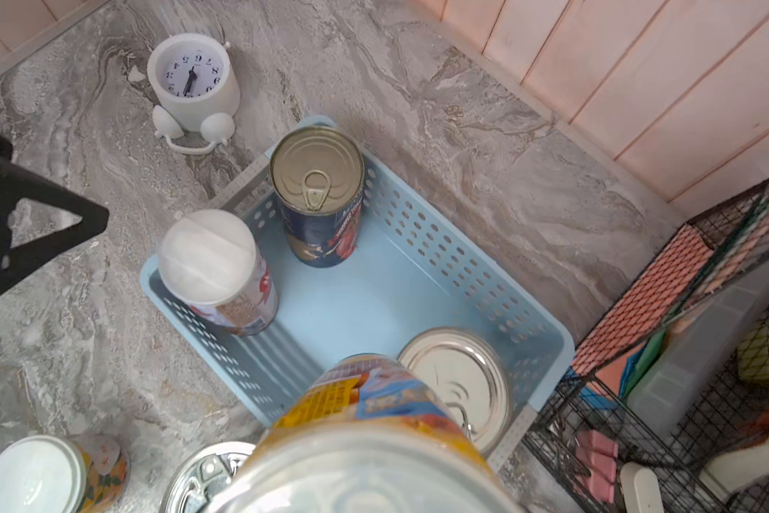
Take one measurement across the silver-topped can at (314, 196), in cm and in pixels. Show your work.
Physical span ≈ 6.5 cm
Endpoints: (278, 196), (362, 196)
Span in the image = 362 - 278 = 84 px
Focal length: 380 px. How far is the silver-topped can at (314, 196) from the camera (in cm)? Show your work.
Depth = focal length × physical span / span in the image = 380 × 6.5 / 84 = 29.4 cm
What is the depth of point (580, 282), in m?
0.414
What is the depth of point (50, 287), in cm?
37.8
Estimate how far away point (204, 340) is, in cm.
30.8
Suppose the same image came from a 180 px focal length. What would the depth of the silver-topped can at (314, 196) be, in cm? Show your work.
Depth = focal length × physical span / span in the image = 180 × 6.5 / 84 = 13.9 cm
